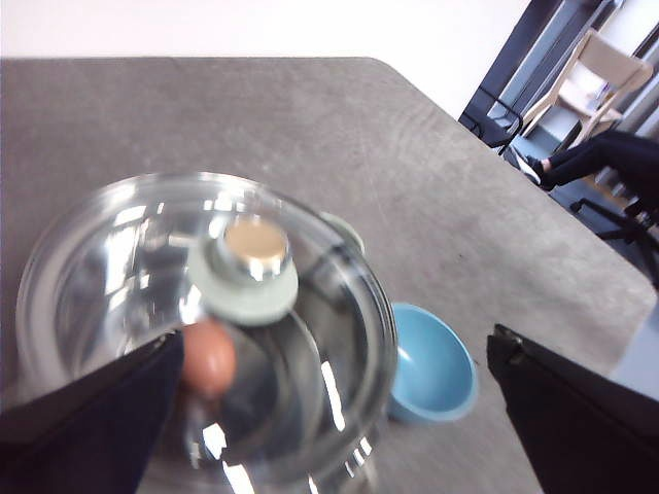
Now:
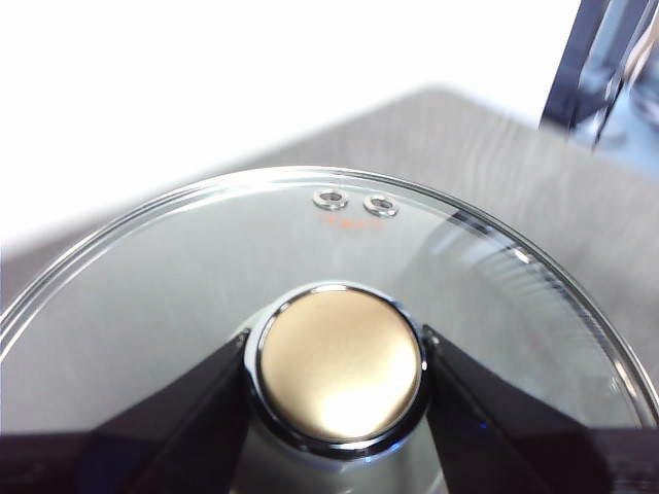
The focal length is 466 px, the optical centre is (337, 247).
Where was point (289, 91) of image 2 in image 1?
[249, 9]
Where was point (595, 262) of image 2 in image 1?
[479, 233]
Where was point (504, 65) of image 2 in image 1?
[435, 69]
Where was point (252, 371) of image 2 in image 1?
moved
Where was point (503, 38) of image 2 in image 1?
[441, 43]
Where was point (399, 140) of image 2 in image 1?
[338, 93]
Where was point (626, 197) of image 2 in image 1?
[512, 193]
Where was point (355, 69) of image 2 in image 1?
[313, 15]
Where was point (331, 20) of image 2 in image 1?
out of view
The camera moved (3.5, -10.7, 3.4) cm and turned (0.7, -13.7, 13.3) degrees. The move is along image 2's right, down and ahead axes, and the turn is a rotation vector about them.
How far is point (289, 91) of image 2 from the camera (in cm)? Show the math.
In image 1: (249, 9)
Lens distortion: small
Without the rotation = (249, 9) rotated by (-0.7, 13.7, -13.3) degrees = (311, 36)
Shift in y = 36 - 91 = -55 px
Pixels from centre = 36 - 247 = -211 px
Depth = (focal length · move down - pixels from centre · move ahead) / shift = (466 · (-10.7) - (-211) · 3.4) / (-55) = (-4986.2 - (-717.4)) / (-55) = -4268.8 / (-55) = 77.6 cm
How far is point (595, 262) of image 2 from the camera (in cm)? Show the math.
In image 1: (479, 233)
Lens distortion: small
Without the rotation = (479, 233) rotated by (-0.7, 13.7, -13.3) degrees = (604, 188)
Shift in y = 188 - 262 = -74 px
Pixels from centre = 188 - 247 = -59 px
Depth = (focal length · move down - pixels from centre · move ahead) / shift = (466 · (-10.7) - (-59) · 3.4) / (-74) = (-4986.2 - (-200.6)) / (-74) = -4785.6 / (-74) = 64.7 cm
